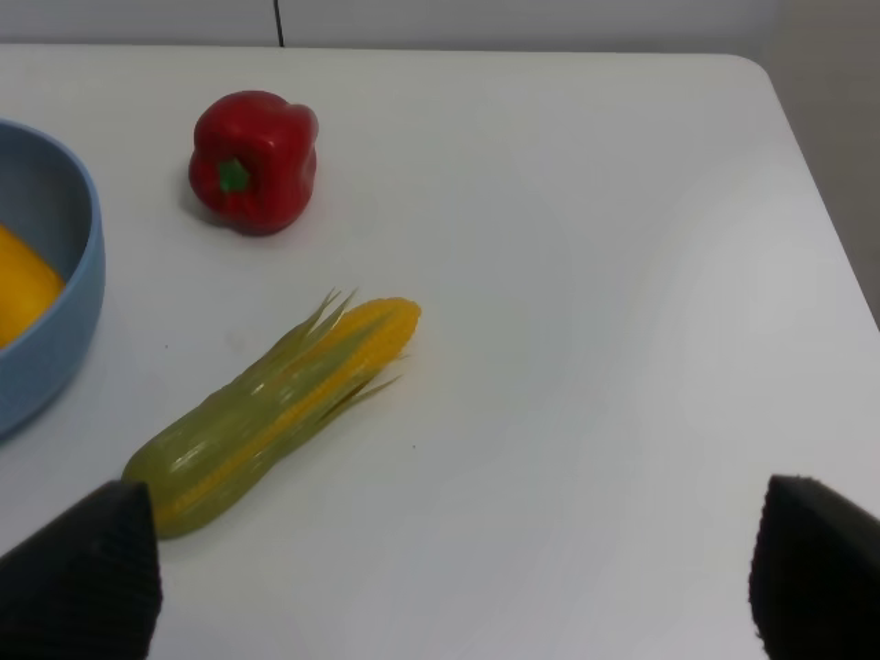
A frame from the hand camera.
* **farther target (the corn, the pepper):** the pepper
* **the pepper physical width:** 8 cm
